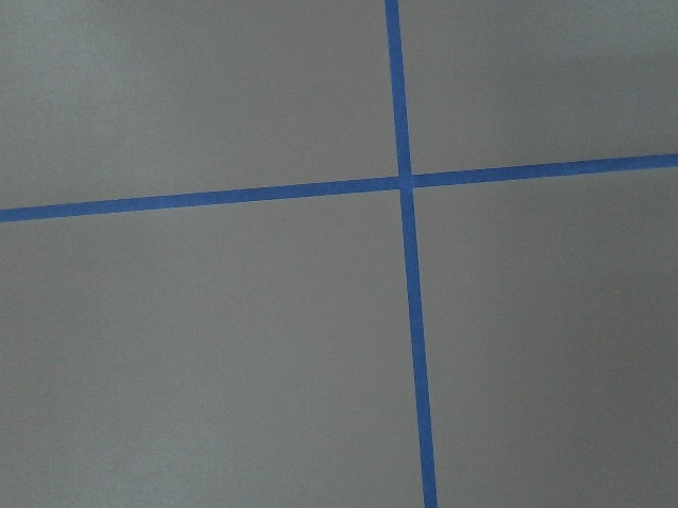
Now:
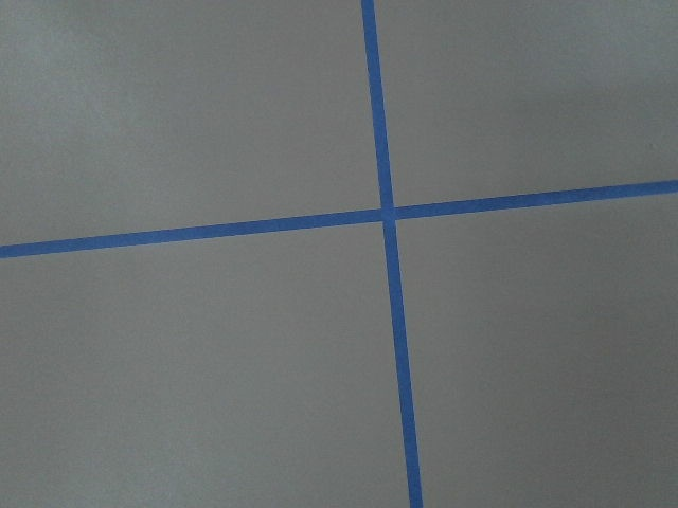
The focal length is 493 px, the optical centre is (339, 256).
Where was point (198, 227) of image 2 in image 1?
[209, 192]
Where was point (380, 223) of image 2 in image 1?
[398, 192]
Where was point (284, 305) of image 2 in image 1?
[296, 274]
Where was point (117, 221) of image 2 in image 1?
[124, 185]
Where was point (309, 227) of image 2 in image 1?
[324, 194]
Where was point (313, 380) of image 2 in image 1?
[324, 352]
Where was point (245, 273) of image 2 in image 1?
[256, 241]
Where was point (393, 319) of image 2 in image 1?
[408, 290]
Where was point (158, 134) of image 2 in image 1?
[168, 96]
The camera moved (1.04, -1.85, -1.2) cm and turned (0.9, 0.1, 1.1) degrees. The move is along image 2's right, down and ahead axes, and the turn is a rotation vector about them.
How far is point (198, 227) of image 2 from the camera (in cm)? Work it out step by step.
In image 1: (209, 192)
Lens distortion: small
Without the rotation = (209, 192) rotated by (-0.9, -0.1, -1.1) degrees = (207, 202)
Parallax in y = 202 - 227 = -25 px
Pixels from centre = 202 - 256 = -54 px
Depth = (focal length × move down - pixels from centre × move ahead) / parallax = (493 × (-1.85) - (-54) × (-1.2)) / (-25) = (-912.05 - 64.8) / (-25) = -976.85 / (-25) = 39.1 cm
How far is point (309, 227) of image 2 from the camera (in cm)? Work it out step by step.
In image 1: (324, 194)
Lens distortion: small
Without the rotation = (324, 194) rotated by (-0.9, -0.1, -1.1) degrees = (322, 202)
Parallax in y = 202 - 227 = -25 px
Pixels from centre = 202 - 256 = -54 px
Depth = (focal length × move down - pixels from centre × move ahead) / parallax = (493 × (-1.85) - (-54) × (-1.2)) / (-25) = (-912.05 - 64.8) / (-25) = -976.85 / (-25) = 39.1 cm
